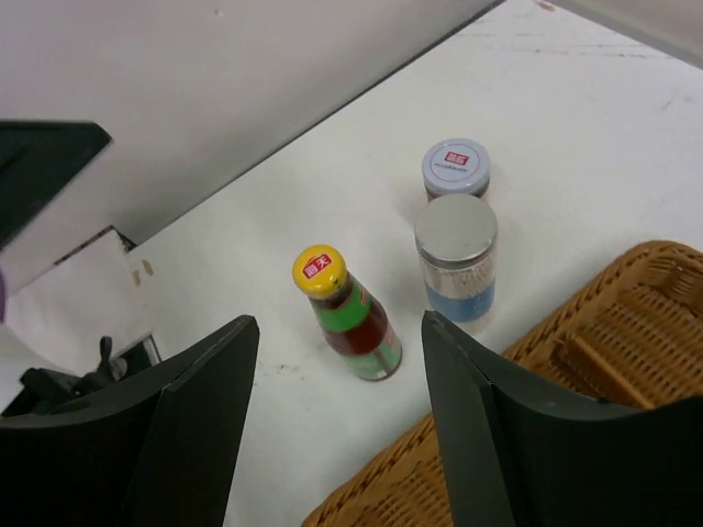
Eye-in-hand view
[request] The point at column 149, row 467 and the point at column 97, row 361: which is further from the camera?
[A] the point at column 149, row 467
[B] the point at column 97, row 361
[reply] B
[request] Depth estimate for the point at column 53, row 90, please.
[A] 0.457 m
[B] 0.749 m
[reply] A
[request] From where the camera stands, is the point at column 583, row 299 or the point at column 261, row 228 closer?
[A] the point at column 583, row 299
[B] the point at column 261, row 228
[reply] A
